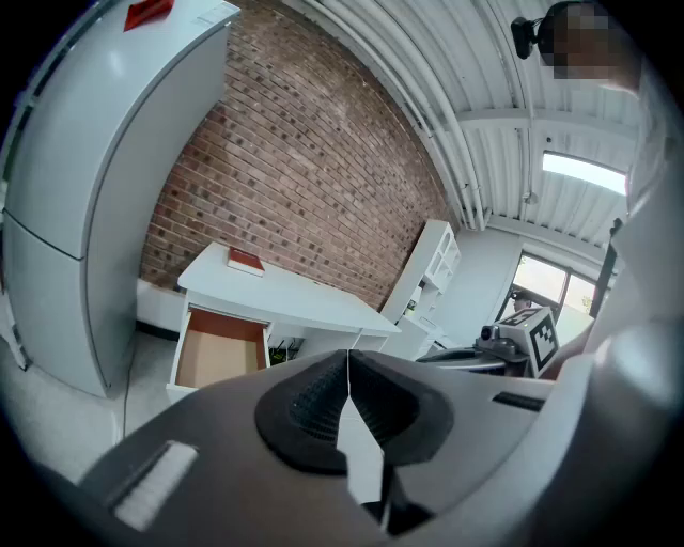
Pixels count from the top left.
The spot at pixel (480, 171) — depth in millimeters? 1553
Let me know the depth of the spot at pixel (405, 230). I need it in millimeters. 1715
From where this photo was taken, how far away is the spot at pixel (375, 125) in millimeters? 1077
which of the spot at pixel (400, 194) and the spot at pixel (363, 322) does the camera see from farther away spot at pixel (400, 194)
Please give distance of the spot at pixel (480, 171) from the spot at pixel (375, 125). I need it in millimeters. 1585
